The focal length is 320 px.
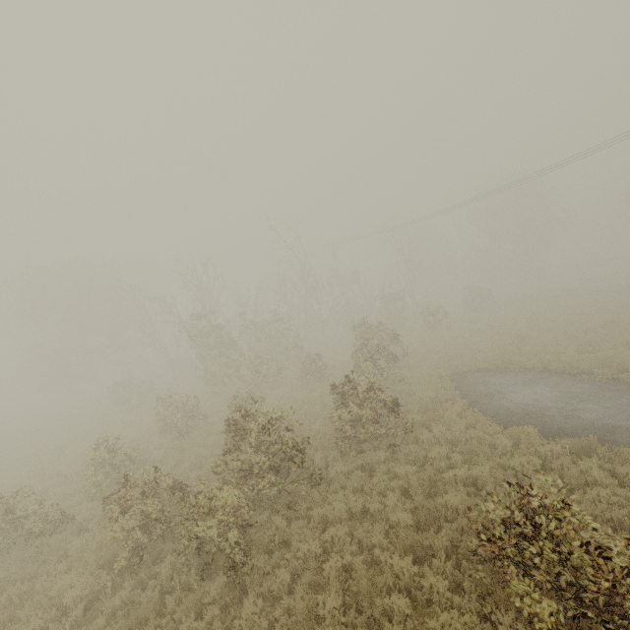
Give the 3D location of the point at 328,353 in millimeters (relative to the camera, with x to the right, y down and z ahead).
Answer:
(1221, 3572, 28938)

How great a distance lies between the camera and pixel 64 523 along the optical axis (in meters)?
11.1

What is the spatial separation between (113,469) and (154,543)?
19.5ft

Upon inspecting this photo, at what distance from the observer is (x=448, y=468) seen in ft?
31.7

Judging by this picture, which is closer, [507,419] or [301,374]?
[507,419]

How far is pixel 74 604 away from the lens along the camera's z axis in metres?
7.40

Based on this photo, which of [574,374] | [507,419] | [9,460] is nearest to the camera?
[507,419]

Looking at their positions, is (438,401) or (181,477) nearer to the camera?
(181,477)

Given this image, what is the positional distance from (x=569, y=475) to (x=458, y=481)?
2.63m

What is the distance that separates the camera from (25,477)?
15.2 metres

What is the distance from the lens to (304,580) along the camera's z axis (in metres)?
6.66

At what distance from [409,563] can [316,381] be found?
1393cm

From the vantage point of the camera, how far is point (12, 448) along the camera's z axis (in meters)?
22.2

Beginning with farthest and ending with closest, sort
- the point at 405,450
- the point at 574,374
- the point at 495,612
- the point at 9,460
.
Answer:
the point at 9,460, the point at 574,374, the point at 405,450, the point at 495,612

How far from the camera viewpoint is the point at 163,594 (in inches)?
292

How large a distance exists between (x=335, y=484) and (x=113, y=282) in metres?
34.0

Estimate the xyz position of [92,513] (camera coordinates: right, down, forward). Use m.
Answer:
(-7.74, 6.88, 10.93)

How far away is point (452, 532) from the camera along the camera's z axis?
6961mm

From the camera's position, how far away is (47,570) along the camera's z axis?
28.8 ft

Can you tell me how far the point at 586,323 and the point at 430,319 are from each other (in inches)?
411

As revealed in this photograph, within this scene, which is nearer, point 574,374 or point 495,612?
point 495,612

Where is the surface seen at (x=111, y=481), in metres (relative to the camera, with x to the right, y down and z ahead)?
(-8.86, 7.27, 13.73)
